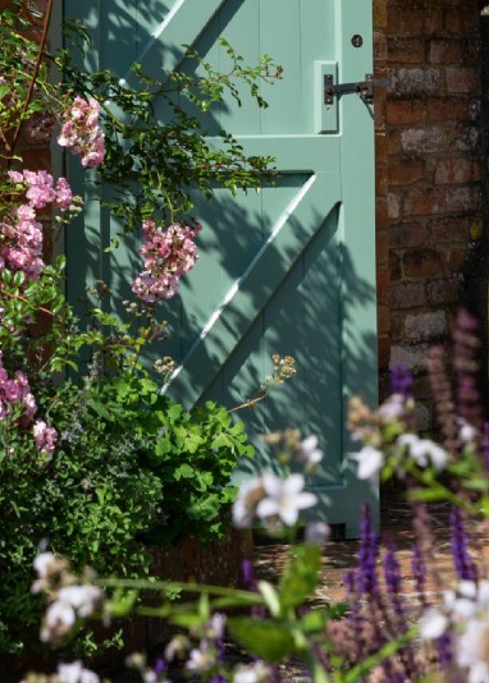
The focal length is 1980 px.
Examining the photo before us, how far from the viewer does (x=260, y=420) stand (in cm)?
645

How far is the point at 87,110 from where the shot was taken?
5.38 m

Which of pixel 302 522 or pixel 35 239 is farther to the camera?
pixel 302 522

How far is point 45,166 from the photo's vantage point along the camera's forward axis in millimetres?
5782

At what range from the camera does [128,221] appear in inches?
236

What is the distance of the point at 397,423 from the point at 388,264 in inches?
208

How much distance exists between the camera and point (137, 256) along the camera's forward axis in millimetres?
6141

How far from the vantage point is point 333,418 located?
6.58m

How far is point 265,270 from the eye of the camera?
6400 mm

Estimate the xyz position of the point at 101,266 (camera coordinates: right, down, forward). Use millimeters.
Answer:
(-437, -229, 6064)

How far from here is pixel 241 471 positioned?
20.9 feet

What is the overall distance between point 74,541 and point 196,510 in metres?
0.46

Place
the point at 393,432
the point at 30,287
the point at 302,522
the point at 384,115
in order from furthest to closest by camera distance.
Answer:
1. the point at 384,115
2. the point at 302,522
3. the point at 30,287
4. the point at 393,432

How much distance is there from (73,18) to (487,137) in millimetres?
2610

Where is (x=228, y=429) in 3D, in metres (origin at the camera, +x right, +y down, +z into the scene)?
(-0.04, 0.24, 5.54)

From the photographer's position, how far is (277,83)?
253 inches

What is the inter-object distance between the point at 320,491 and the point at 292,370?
1.67ft

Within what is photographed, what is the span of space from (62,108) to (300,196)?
1.24 m

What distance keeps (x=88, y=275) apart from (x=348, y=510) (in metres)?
1.27

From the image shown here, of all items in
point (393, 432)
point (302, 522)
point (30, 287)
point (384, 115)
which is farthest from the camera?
point (384, 115)

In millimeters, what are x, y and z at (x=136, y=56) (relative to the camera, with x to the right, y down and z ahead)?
(-338, -893, 6173)

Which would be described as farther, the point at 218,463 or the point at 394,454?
the point at 218,463

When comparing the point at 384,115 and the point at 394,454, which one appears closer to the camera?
the point at 394,454
